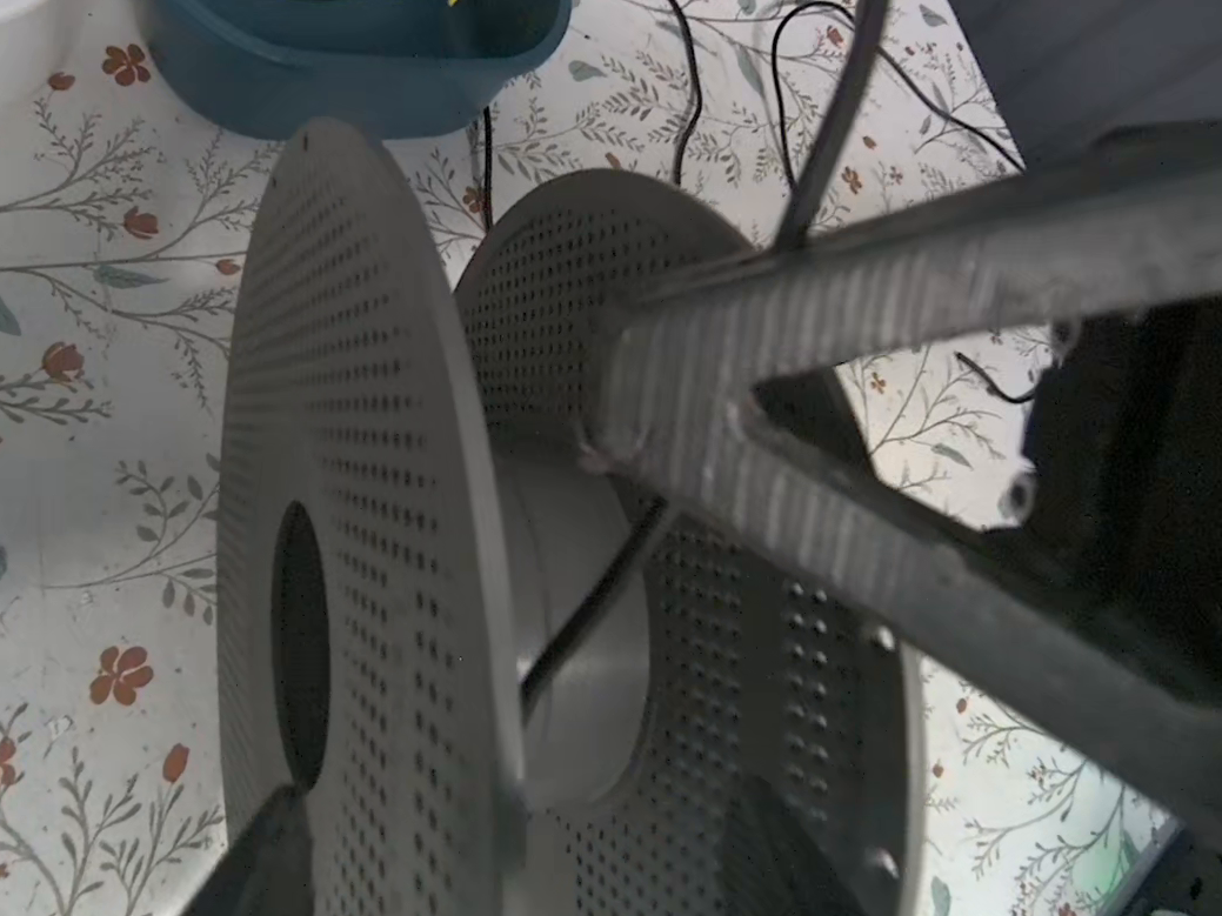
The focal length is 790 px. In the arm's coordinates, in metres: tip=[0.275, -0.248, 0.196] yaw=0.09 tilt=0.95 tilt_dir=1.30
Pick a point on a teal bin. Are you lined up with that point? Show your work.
Teal bin: pixel (394, 67)
Spot straight below the gripper: (245, 775)
Offset right in the image ≈ 0.010 m
Offset up in the image ≈ 0.204 m
Image right, in the arm's axes = (cos(yaw), sin(yaw)) = (cos(0.09), sin(0.09)) = (0.996, 0.090)
Image up, in the arm's axes = (-sin(yaw), cos(yaw)) = (-0.090, 0.996)
Move = offset right × image right + offset up × image up = 0.010 × (0.996, 0.090) + 0.204 × (-0.090, 0.996) = (-0.008, 0.204) m
Target = tip + move = (0.275, -0.248) + (-0.008, 0.204) = (0.267, -0.044) m
Length of the move = √((-0.008)² + 0.204²) = 0.204 m
Lined up (within 0.02 m)? 0.204 ≥ 0.02, so no
